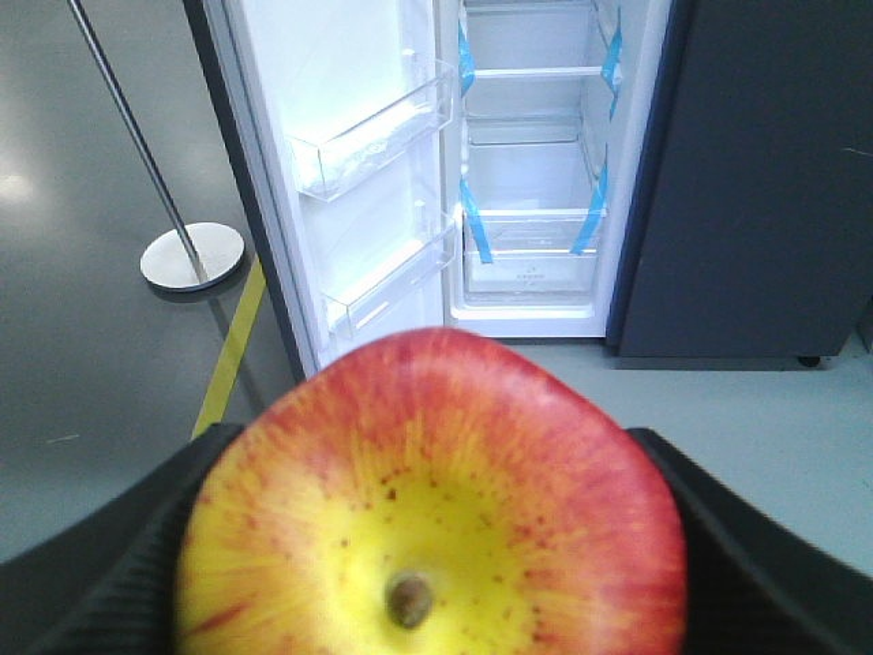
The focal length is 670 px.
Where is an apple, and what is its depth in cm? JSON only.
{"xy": [434, 501], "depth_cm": 8.7}
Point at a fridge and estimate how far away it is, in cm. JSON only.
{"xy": [438, 153], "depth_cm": 109.0}
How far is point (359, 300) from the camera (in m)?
1.098
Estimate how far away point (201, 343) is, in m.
1.654
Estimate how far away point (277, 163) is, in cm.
84.8
